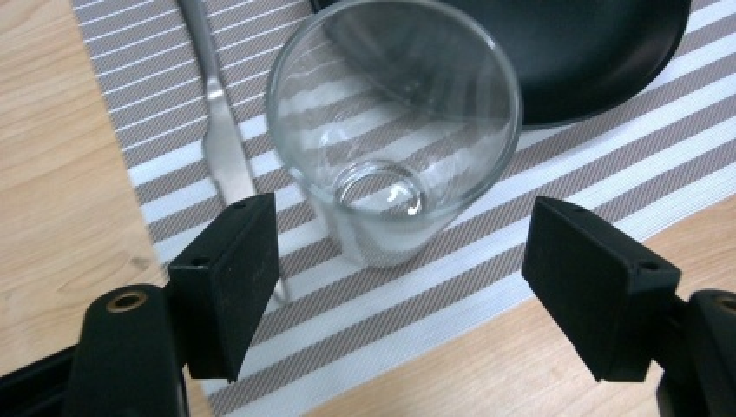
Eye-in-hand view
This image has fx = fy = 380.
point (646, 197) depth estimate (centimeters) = 19.8
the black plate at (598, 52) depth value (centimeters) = 20.6
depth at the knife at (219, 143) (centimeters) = 20.2
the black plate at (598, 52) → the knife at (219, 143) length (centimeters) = 21.3
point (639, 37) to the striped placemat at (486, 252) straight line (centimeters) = 14.4
